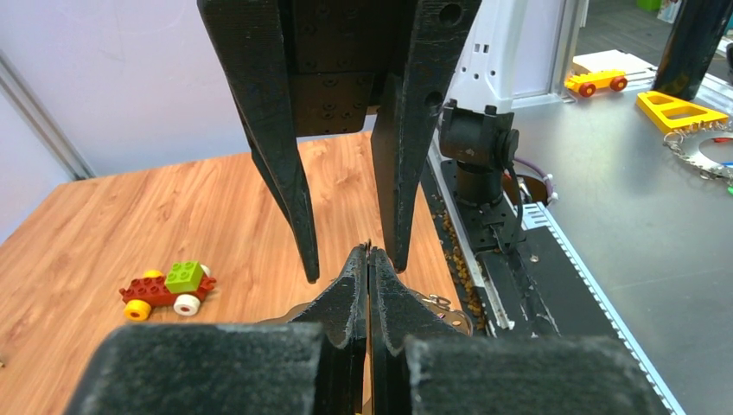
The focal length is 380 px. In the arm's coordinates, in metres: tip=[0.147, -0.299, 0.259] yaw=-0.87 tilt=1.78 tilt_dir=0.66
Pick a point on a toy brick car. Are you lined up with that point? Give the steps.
Toy brick car: pixel (179, 290)
Where the gripper would land if lowered vertically: below the picture
Gap right in the picture ≈ -0.266 m
Gap up in the picture ≈ 0.179 m
Picture right, in the arm's axes = (cos(yaw), sin(yaw)) = (cos(-0.87), sin(-0.87)) = (0.645, -0.764)
Picture up, in the arm's axes = (-sin(yaw), cos(yaw)) = (0.764, 0.645)
Move = gap right × picture right + gap up × picture up = -0.266 × (0.645, -0.764) + 0.179 × (0.764, 0.645) = (-0.035, 0.319) m
New position = tip + move = (0.147, -0.299) + (-0.035, 0.319) = (0.112, 0.020) m
Length of the move = √((-0.035)² + 0.319²) = 0.321 m
Lined up (within 0.02 m)? 0.321 ≥ 0.02, so no
